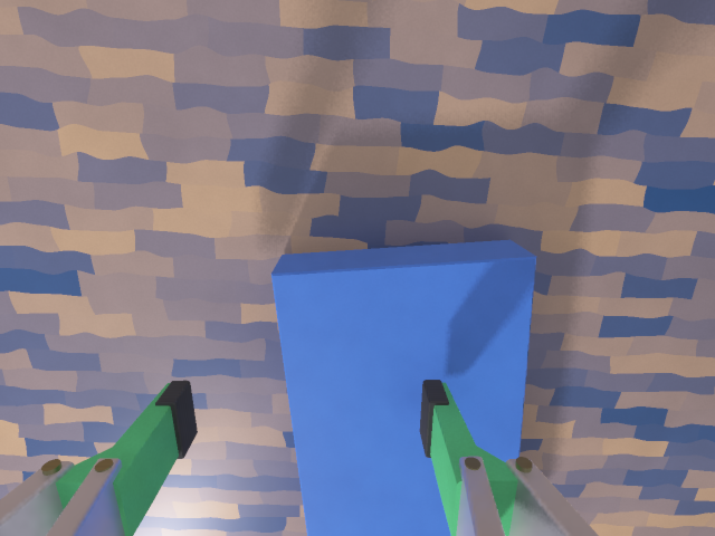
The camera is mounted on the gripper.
- Is the box at (380, 363) in excess of 74 millimetres from the lens? Return a boolean.
- true
- Is the point at (105, 30) in excess of 60 millimetres from the lens? Return a boolean.
- true
- Is the point at (51, 281) in excess of 400 millimetres from the lens? Return a boolean.
- false
- Is the point at (174, 259) in excess of 400 millimetres from the lens? Return a boolean.
- false
- Is the point at (175, 491) in excess of 400 millimetres from the lens? Return a boolean.
- false
- Is the point at (50, 323) in excess of 100 millimetres from the lens? Return a boolean.
- true
- What's the depth to the point at (495, 288)? I need it in mm. Roughly is fine. Spell it out.
- one hundred fifty-eight millimetres
- Determine the distance from the box at (380, 363) to the point at (105, 30). I need it in mm. Roughly is fine. Spell it out.
- one hundred seventy millimetres
